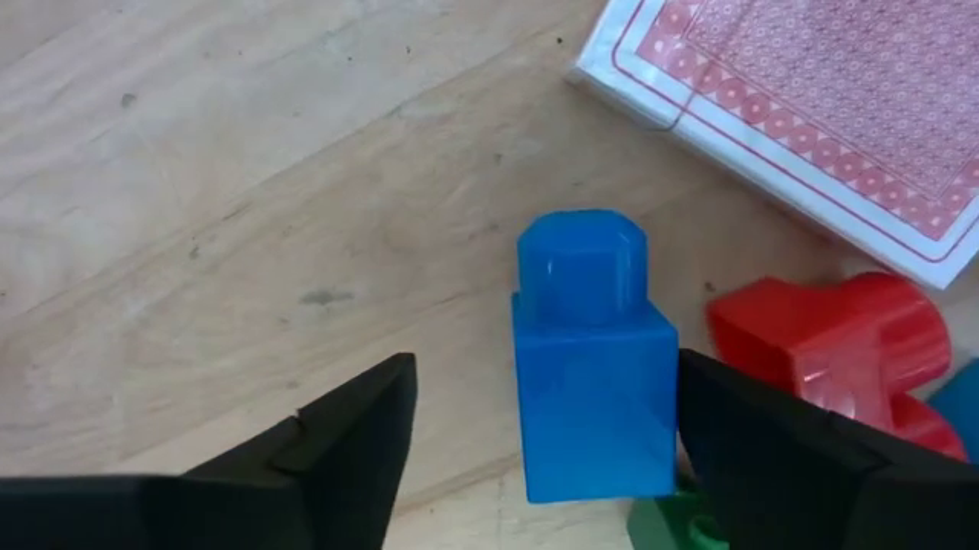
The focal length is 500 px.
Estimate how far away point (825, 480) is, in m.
0.06
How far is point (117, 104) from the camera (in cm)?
11.5
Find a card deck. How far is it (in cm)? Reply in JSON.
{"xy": [796, 113], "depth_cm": 9.4}
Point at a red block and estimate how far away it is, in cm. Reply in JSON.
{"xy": [834, 344], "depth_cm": 9.5}
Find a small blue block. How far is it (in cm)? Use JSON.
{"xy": [595, 384], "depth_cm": 9.9}
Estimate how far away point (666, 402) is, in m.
0.10
